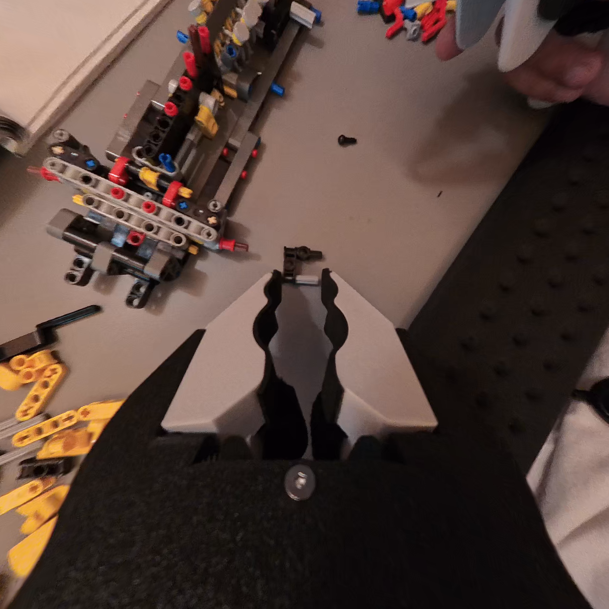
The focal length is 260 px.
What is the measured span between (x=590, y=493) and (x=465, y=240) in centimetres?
15.9

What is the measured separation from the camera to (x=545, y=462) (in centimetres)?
16.1

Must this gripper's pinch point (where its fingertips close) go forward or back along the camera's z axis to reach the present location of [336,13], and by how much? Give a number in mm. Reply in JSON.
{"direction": "forward", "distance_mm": 29}

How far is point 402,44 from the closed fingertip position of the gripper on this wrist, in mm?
190

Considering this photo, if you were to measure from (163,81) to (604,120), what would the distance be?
11.30 inches

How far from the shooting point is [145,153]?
4.93 inches

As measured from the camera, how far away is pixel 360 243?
0.167 metres

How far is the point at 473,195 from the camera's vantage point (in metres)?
0.178

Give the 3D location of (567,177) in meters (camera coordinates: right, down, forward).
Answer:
(0.169, -0.082, 0.164)

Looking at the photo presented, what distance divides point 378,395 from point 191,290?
125 mm

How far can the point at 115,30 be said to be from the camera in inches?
6.35

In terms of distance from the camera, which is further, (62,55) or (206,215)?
(62,55)

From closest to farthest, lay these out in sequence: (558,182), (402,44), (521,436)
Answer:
1. (521,436)
2. (558,182)
3. (402,44)

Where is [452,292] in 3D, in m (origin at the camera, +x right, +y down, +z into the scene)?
(0.089, -0.007, 0.154)

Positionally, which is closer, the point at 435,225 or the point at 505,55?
the point at 505,55

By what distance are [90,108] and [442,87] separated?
23.7 cm

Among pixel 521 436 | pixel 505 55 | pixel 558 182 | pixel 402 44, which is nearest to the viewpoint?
pixel 505 55

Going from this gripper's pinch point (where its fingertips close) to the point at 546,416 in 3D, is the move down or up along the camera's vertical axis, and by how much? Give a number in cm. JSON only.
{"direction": "down", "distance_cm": 7.8}

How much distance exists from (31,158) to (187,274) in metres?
0.114

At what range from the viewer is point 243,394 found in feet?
0.232

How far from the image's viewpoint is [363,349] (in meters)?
0.087

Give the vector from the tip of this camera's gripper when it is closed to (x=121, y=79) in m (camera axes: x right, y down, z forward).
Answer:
(-0.116, -0.129, 0.010)

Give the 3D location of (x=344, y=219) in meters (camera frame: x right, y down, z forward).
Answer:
(0.027, -0.055, 0.168)

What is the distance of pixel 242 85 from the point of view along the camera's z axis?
15.3cm

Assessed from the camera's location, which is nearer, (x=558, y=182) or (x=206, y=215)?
(x=206, y=215)

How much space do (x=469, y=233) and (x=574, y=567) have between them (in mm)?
195

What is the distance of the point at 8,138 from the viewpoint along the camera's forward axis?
14.4 centimetres
